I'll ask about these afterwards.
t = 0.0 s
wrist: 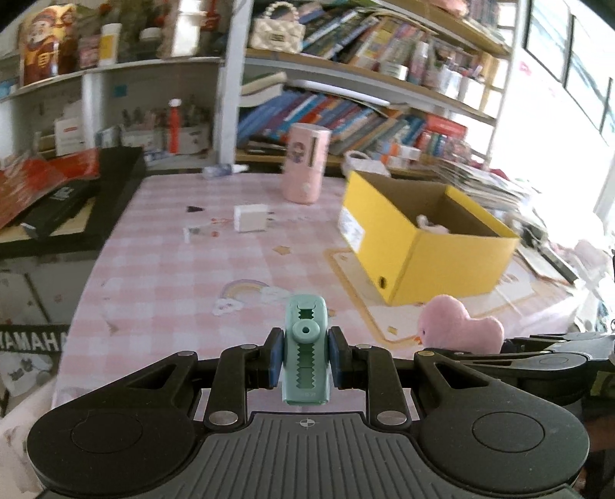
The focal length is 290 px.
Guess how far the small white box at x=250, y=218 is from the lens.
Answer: roughly 18.1 inches
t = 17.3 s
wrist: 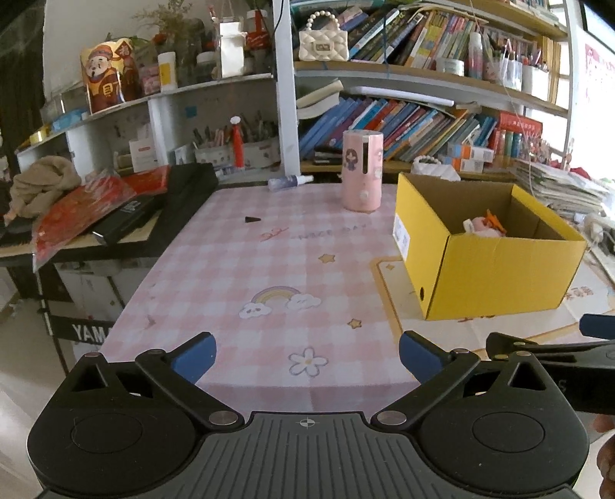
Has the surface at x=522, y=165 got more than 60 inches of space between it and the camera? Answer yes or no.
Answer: no
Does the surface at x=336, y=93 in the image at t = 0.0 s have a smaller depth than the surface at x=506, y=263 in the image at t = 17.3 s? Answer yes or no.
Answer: no
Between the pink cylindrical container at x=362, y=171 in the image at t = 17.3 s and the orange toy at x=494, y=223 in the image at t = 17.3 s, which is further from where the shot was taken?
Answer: the pink cylindrical container
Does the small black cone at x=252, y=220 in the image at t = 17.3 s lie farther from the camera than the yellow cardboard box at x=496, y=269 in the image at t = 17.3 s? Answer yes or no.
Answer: yes
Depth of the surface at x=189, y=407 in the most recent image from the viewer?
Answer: roughly 2.4 inches
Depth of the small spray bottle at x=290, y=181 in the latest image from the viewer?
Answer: roughly 27.6 inches
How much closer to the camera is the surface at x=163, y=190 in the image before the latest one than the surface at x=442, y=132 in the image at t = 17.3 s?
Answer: 6.4 inches
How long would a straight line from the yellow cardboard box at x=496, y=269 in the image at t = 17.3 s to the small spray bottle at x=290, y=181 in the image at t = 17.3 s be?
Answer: roughly 21.3 inches
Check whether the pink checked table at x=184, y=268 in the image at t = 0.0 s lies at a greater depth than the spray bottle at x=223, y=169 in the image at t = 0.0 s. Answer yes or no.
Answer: no
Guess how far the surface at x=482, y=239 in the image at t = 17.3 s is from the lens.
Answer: roughly 10.0 inches
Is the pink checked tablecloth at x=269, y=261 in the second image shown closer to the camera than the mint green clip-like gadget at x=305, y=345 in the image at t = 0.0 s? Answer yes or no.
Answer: no
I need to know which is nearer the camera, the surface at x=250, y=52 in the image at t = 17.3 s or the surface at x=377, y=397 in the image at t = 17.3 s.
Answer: the surface at x=377, y=397 in the image at t = 17.3 s
